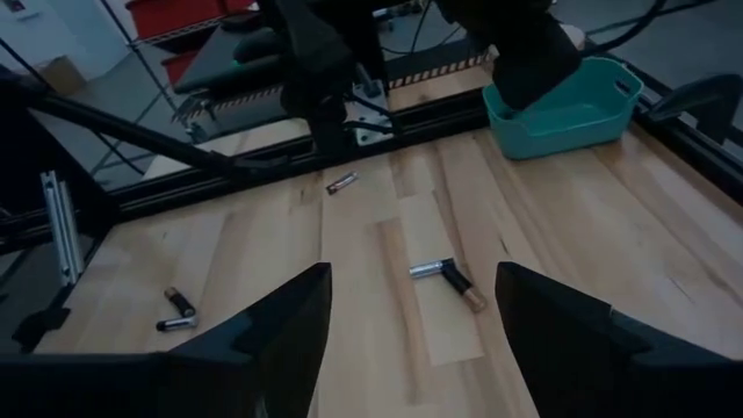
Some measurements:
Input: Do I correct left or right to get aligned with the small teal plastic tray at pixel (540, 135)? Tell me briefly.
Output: Going by the photo, right.
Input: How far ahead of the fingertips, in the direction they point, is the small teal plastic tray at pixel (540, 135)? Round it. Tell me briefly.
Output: Close to 31 centimeters.
